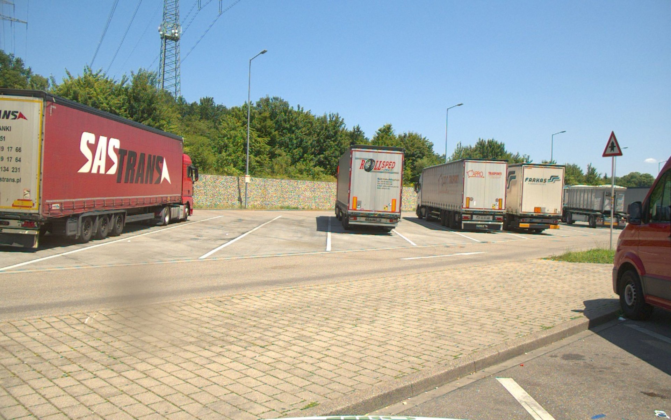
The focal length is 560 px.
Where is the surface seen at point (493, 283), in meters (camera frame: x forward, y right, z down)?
(10.46, 2.84, 1.35)

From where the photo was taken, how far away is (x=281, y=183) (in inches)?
2042

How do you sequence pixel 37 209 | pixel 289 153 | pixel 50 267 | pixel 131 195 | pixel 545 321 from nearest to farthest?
pixel 545 321
pixel 50 267
pixel 37 209
pixel 131 195
pixel 289 153

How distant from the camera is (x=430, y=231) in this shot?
30.7m

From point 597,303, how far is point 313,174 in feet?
165

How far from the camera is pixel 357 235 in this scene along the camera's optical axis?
25.9 meters

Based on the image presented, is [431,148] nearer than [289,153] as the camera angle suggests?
No

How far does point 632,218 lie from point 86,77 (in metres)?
43.1

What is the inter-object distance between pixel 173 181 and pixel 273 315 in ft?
68.8

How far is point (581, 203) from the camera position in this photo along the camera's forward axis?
48835mm

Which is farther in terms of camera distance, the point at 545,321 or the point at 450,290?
the point at 450,290

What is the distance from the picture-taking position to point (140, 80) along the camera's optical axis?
46230mm

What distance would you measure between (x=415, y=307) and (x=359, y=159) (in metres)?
19.0

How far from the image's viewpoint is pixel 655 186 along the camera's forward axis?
7.67 meters

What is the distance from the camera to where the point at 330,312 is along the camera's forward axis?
742cm

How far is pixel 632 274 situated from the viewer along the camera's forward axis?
822 cm

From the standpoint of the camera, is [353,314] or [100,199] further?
[100,199]

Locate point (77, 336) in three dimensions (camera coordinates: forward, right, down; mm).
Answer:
(5758, -2693, 1259)

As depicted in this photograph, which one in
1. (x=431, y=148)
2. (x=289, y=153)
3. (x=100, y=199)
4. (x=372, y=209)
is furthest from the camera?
(x=431, y=148)

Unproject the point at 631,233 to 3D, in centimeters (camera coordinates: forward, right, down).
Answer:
(828, 427, 37)

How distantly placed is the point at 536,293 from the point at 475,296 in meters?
1.29

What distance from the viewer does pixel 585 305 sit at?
8.56m

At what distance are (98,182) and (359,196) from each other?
39.9 feet
